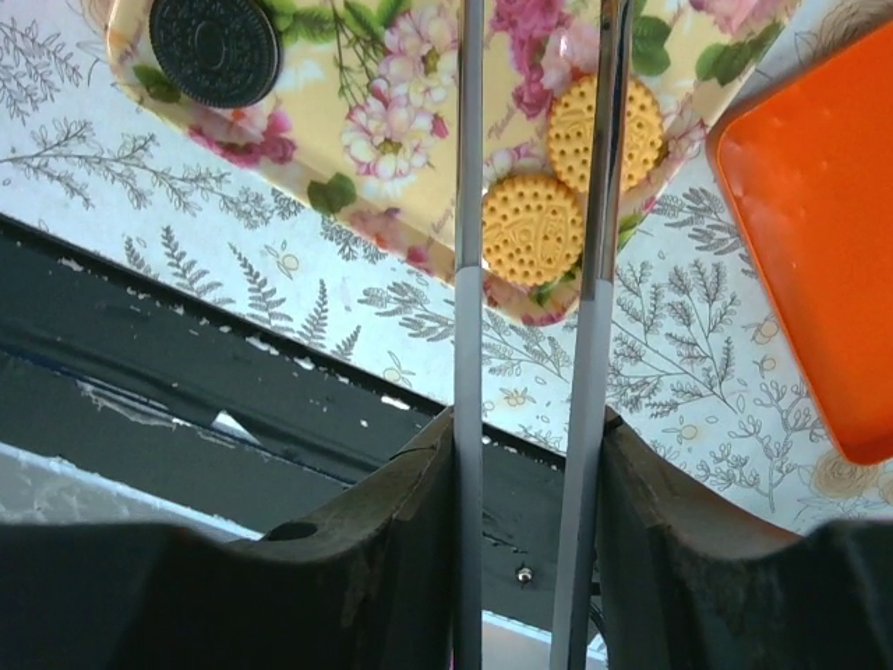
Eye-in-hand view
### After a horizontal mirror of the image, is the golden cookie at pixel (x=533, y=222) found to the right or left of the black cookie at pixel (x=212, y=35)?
Left.

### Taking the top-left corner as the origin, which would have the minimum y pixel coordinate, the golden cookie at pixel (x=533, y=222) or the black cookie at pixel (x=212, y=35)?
The black cookie.

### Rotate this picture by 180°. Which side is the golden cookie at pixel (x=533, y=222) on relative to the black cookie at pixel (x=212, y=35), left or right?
Left.

